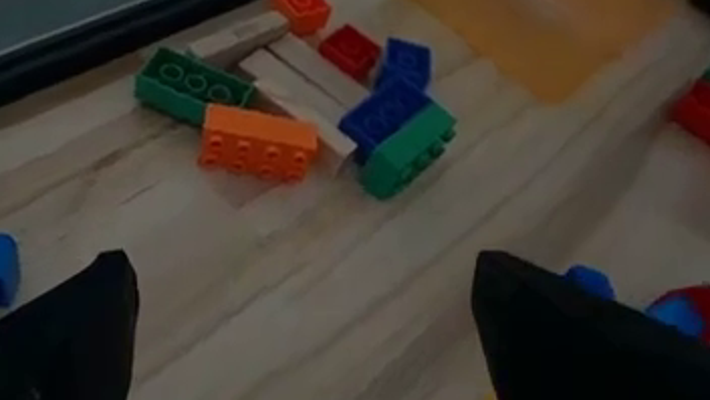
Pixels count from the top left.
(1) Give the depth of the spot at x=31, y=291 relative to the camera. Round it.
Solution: 30 cm
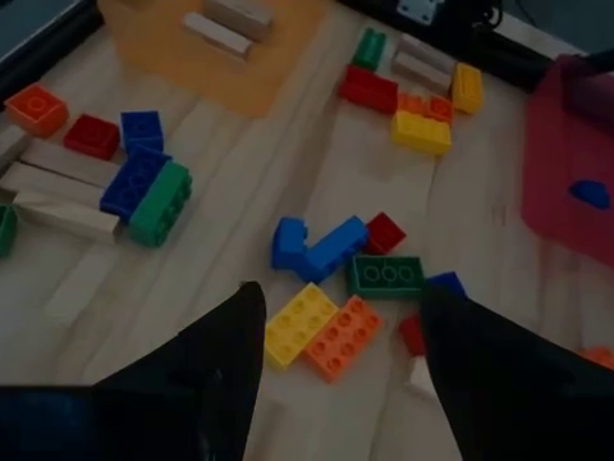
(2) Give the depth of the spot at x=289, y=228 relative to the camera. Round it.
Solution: 33 cm
